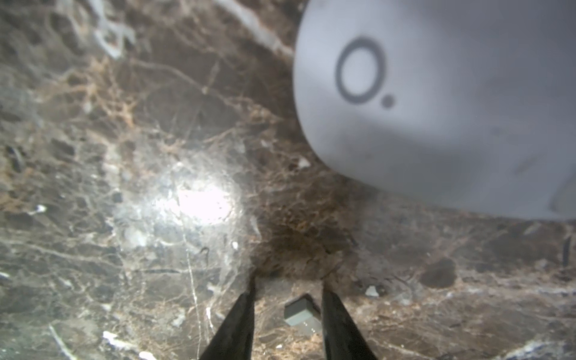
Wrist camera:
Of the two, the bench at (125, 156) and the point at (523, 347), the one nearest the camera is the bench at (125, 156).
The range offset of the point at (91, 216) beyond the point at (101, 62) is 2.2 centimetres.
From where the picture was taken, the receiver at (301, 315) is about 9.8 centimetres away.
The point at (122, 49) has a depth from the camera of 5.9 centimetres.
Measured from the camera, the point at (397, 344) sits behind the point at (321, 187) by 3.4 centimetres.
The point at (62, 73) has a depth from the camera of 6.2 centimetres.
